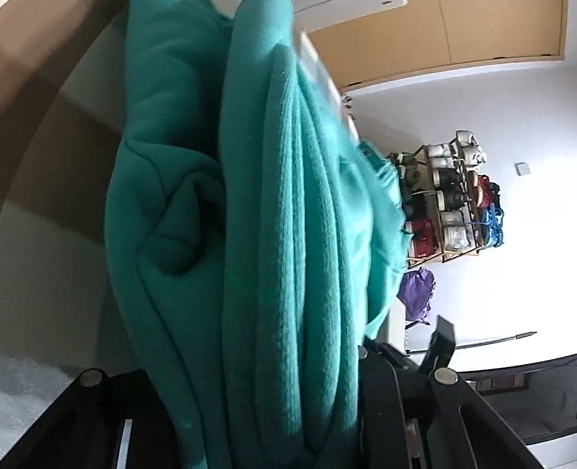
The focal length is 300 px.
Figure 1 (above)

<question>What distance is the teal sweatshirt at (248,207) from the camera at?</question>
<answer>Its depth is about 0.072 metres.</answer>
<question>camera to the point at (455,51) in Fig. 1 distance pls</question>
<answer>I'd estimate 1.635 metres.</answer>
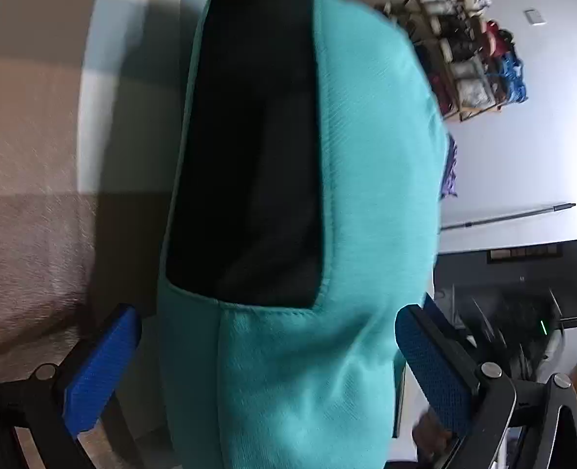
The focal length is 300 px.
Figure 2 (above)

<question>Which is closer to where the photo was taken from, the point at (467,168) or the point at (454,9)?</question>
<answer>The nearer one is the point at (454,9).</answer>
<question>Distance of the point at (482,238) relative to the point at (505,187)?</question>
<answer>My estimate is 0.264 metres.</answer>
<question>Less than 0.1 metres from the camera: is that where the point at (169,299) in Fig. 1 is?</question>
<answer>Yep.</answer>
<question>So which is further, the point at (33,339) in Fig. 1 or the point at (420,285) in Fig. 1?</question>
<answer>Looks like the point at (420,285) in Fig. 1.</answer>
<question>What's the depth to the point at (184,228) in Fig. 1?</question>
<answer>Approximately 0.080 metres.</answer>
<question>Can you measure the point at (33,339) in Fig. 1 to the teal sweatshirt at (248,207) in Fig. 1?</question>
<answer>Around 0.107 metres.</answer>
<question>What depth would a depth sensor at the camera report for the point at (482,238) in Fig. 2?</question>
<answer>It's about 1.200 metres away.</answer>
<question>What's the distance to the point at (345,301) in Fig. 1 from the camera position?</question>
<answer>About 0.075 metres from the camera.</answer>
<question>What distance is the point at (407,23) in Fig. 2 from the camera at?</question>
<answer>1.031 metres.</answer>
